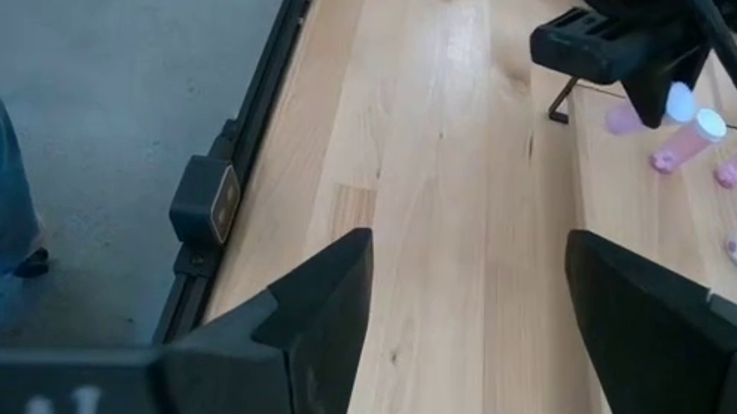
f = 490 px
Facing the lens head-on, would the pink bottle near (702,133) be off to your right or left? left
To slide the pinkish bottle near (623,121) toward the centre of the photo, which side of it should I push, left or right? right
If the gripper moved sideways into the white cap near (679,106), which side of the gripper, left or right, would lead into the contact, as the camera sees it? right
